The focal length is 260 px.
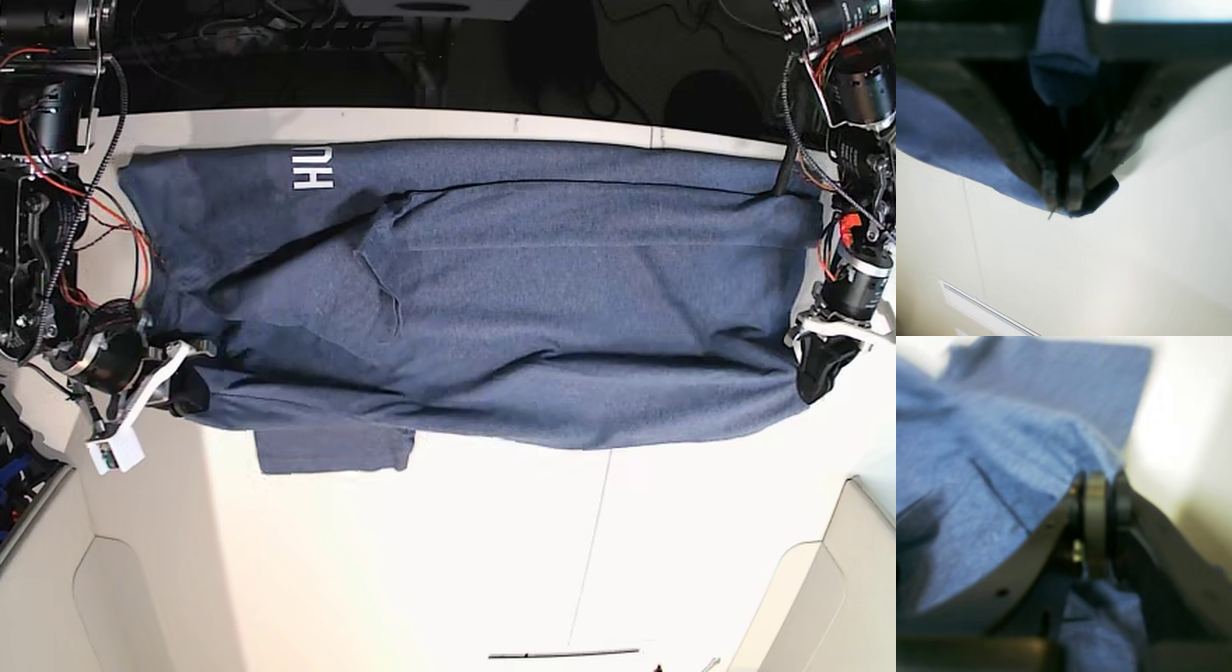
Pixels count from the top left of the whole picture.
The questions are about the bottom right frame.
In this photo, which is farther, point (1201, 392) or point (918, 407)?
point (918, 407)

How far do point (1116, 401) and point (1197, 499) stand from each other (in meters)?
0.097

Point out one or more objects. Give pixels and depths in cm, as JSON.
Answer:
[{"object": "t-shirt", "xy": [945, 456], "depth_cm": 23.3}]

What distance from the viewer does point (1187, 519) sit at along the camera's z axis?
6.88 inches

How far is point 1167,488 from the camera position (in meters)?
0.182

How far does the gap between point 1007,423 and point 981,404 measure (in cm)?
3.2

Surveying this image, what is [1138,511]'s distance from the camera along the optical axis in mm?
88

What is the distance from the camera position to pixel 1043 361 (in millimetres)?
214

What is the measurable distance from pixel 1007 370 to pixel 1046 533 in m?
0.191

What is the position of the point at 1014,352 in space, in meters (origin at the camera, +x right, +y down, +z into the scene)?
(-0.040, -0.127, 0.224)

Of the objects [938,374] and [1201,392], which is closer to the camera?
[1201,392]

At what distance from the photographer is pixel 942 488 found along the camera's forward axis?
0.746 feet

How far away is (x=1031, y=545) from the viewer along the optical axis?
0.077m

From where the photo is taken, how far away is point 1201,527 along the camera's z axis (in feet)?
0.560

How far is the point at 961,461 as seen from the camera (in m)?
0.226

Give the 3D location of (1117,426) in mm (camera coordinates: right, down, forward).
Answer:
(42, -59, 192)
